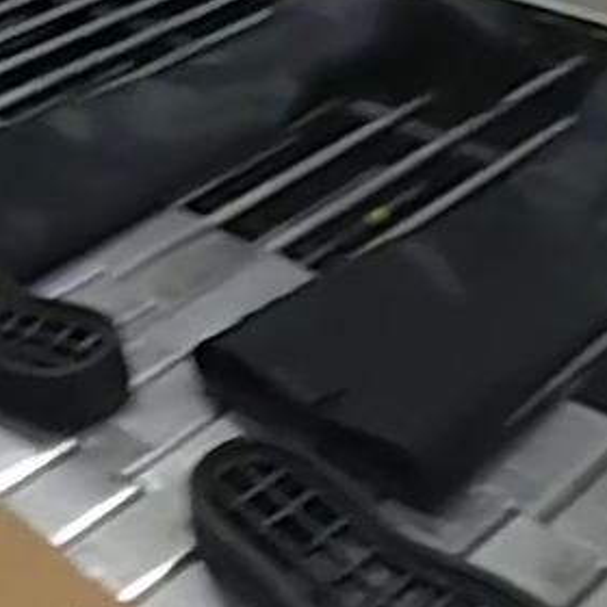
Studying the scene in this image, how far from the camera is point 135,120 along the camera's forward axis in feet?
3.584

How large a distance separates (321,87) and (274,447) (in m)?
0.456

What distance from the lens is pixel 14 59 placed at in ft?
4.387

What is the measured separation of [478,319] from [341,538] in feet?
0.700

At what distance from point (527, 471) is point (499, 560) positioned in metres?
0.075

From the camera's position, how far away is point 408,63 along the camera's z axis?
1.182 meters

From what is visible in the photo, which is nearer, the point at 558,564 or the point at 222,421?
the point at 558,564

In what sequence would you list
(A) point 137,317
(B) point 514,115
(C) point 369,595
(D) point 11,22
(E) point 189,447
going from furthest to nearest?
1. (D) point 11,22
2. (B) point 514,115
3. (A) point 137,317
4. (E) point 189,447
5. (C) point 369,595

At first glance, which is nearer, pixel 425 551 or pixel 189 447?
pixel 425 551

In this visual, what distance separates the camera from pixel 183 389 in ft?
2.880

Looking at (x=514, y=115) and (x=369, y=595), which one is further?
(x=514, y=115)

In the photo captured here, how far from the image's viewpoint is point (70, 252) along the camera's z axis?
1011mm

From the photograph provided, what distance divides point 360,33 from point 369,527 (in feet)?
1.786

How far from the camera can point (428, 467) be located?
79.3 cm

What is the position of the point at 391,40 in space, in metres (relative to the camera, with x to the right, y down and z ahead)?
(0.076, -0.228, 1.169)

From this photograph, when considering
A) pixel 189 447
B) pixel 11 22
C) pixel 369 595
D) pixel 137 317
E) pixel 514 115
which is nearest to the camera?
pixel 369 595

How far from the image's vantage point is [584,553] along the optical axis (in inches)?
29.07

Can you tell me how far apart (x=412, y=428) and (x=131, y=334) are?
207mm

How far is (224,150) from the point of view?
108.7cm

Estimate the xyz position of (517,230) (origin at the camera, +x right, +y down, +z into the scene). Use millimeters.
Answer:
(149, -51, 948)

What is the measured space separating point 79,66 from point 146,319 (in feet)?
1.691

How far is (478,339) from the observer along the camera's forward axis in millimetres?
877

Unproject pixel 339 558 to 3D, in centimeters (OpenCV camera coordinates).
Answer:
(1.9, 13.4, 72.5)
